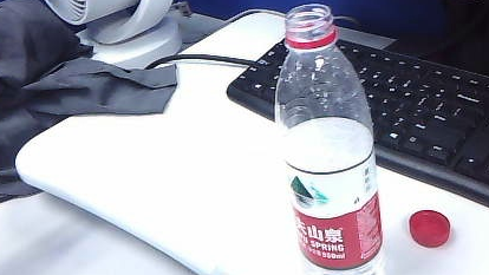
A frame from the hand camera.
(1) Looking at the round cap located at (431, 228), how wide is it?
Solution: The round cap located at (431, 228): about 3.2 centimetres.
(2) What's the depth of the table located at (167, 175) in this frame?
Solution: Maybe 56.5 centimetres.
(3) Where along the depth axis is the round cap located at (431, 228), counting from the camera?
Solution: Somewhere near 44.3 centimetres.
